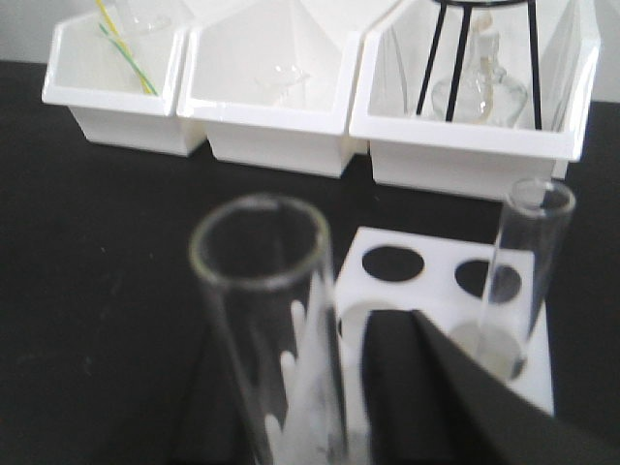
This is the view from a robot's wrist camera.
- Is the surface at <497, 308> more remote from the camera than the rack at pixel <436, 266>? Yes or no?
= no
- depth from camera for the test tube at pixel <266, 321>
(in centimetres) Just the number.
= 7.5
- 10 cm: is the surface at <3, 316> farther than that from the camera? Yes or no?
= yes
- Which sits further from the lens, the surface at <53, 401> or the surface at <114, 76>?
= surface at <114, 76>
